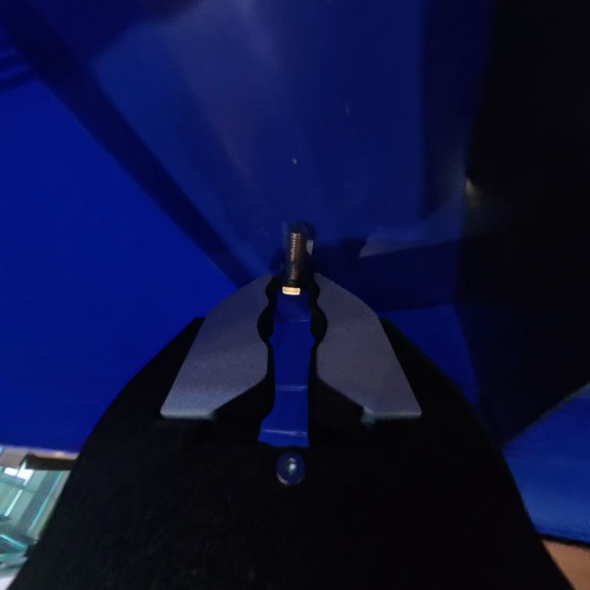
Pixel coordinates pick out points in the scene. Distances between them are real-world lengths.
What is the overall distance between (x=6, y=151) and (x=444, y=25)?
0.126 m

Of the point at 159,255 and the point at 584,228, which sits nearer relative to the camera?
the point at 584,228

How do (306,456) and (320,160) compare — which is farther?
(320,160)

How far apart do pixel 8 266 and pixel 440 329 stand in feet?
0.615

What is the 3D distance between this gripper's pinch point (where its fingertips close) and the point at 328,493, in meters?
0.108

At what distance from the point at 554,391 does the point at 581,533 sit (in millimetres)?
87

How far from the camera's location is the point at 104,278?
95mm

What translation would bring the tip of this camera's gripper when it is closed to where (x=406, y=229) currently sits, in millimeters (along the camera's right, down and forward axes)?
(51, -20, -31)

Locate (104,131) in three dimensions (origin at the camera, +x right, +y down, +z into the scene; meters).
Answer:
(-0.072, -0.062, 0.093)

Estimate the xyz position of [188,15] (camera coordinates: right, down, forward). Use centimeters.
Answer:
(-2.9, -7.5, 6.7)

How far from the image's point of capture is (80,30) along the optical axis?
0.072 meters

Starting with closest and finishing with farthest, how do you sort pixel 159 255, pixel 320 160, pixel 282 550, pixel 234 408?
pixel 282 550, pixel 234 408, pixel 320 160, pixel 159 255

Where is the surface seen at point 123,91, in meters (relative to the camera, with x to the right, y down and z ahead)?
(-0.057, -0.068, 0.082)

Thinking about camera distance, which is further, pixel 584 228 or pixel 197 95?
pixel 197 95

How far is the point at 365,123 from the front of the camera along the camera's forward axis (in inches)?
3.21

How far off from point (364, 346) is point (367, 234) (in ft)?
0.193

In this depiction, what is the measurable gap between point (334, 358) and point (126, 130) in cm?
11.2

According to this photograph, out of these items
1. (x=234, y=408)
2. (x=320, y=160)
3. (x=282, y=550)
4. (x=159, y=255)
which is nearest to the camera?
(x=282, y=550)

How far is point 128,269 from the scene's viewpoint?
10.3 cm

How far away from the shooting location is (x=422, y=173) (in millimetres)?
92

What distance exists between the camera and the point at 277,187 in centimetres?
10.4

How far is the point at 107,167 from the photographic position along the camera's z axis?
0.098 m

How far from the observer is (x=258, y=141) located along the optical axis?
3.55 inches

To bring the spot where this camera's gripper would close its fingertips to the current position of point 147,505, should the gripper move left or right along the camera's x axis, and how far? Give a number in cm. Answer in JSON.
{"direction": "left", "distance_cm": 2.5}

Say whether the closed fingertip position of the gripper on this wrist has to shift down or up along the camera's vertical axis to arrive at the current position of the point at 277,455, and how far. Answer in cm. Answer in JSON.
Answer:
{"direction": "down", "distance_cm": 4.2}

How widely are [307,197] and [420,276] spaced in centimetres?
7.6

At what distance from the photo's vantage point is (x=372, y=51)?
68 mm
